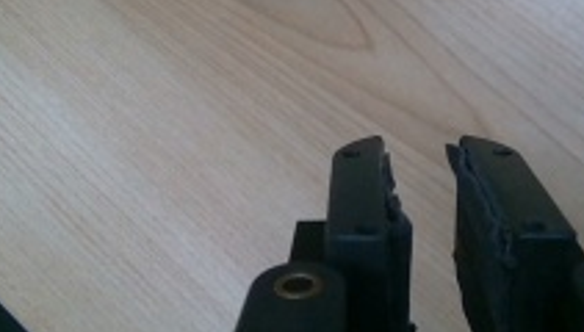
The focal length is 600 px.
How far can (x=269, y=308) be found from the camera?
67mm

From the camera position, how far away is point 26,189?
184 mm

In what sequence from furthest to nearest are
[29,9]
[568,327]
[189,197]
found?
1. [29,9]
2. [189,197]
3. [568,327]

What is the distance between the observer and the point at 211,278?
0.544 feet

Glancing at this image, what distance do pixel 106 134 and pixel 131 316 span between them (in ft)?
0.169

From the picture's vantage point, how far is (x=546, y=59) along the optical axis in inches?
5.89

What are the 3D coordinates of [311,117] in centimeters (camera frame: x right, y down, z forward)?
(0.6, -1.3, 16.4)

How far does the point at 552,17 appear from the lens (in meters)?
0.150

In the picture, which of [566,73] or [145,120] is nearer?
[566,73]

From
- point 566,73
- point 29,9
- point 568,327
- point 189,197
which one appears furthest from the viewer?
point 29,9

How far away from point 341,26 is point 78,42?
79mm

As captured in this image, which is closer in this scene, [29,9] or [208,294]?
[208,294]

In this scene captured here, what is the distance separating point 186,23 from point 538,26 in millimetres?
99

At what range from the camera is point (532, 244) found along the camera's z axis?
6.8 cm

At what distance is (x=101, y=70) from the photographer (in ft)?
0.601

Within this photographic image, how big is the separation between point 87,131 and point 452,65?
105 millimetres

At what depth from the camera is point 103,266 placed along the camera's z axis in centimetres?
17.4

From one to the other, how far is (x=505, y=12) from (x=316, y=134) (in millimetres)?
60

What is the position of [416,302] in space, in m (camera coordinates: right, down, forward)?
(0.032, 0.035, 0.151)

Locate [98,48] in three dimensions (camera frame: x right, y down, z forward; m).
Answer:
(-0.056, -0.035, 0.184)

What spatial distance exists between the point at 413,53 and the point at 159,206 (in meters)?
0.081

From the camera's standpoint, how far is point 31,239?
7.14 inches

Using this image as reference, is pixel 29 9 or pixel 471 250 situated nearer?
pixel 471 250
